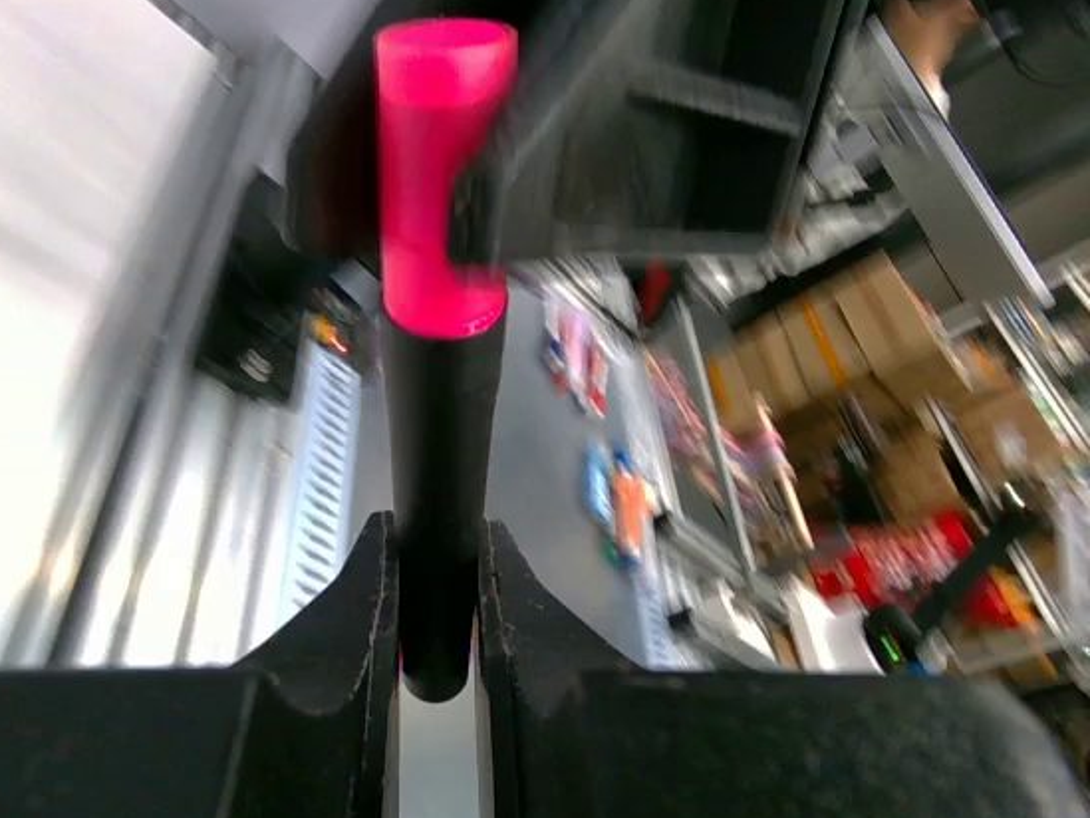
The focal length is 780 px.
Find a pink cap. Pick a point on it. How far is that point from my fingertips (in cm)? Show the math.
Where the fingertips would meet: pixel (447, 538), depth ≈ 14.9 cm
Pink cap: pixel (443, 72), depth ≈ 7.3 cm
Ahead = object depth - fingertip depth = 7.3 - 14.9 = -7.6 cm
Right of the fingertips ≈ 0.1 cm
Down from the fingertips ≈ -5.4 cm
Total distance = √(ahead² + right² + down²) = √((-7.6)² + 0.1² + (-5.4)²) = 9.3 cm
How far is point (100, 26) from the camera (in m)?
0.53
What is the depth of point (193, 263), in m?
0.49
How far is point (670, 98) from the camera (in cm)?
10.2
